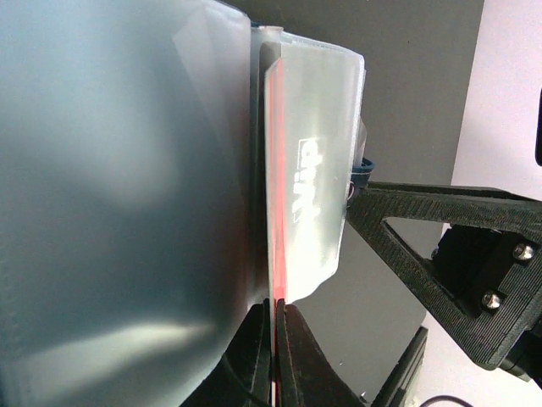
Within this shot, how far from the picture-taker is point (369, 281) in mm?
246

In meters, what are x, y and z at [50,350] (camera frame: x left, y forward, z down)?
(0.045, 0.067, 0.029)

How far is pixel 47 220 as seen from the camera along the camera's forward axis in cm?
6.2

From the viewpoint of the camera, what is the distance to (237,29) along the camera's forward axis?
0.093 metres

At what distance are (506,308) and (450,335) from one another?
22 mm

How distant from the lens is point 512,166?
0.554 m

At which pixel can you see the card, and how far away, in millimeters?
(276,212), 109 millimeters

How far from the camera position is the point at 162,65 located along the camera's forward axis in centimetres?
7.7

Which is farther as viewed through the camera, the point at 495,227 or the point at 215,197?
the point at 495,227

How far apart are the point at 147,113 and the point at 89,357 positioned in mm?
57

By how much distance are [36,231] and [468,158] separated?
665mm

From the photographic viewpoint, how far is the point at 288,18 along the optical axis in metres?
0.113

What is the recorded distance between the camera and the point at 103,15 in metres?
0.064

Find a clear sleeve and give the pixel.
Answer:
(315, 170)

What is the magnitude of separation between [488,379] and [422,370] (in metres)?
0.109

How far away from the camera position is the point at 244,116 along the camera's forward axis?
10.1 cm

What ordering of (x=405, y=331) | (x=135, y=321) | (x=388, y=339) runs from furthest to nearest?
(x=405, y=331), (x=388, y=339), (x=135, y=321)

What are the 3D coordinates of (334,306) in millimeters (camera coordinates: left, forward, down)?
(-37, 195, 59)

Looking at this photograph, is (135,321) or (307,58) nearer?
(135,321)
